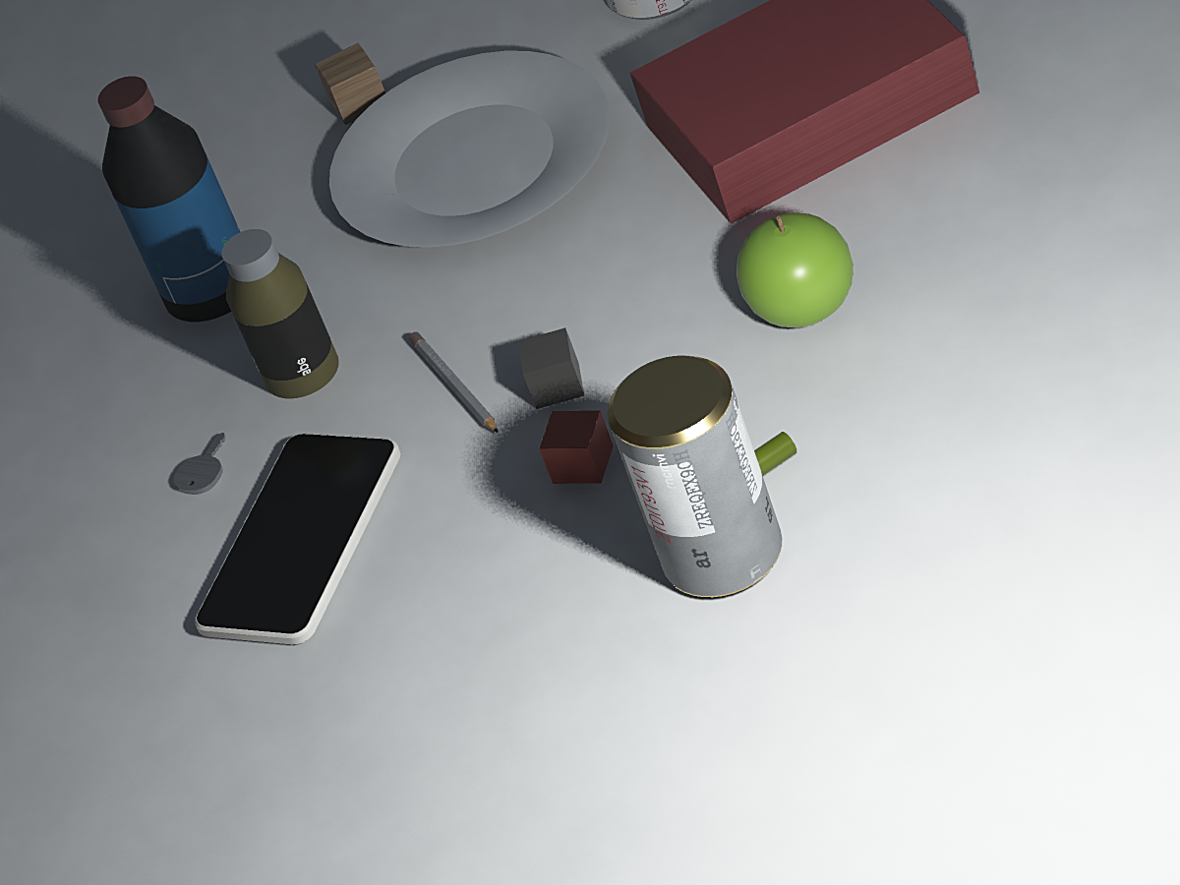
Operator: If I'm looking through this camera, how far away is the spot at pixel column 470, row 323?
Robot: About 219 cm
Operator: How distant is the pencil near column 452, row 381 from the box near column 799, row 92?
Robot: About 26 cm
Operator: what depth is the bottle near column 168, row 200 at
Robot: About 219 cm
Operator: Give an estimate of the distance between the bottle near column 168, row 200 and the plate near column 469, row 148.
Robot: About 21 cm
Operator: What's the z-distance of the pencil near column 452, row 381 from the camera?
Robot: About 214 cm
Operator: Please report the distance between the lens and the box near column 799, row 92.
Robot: About 218 cm
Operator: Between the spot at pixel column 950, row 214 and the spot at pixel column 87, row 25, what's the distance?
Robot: About 67 cm
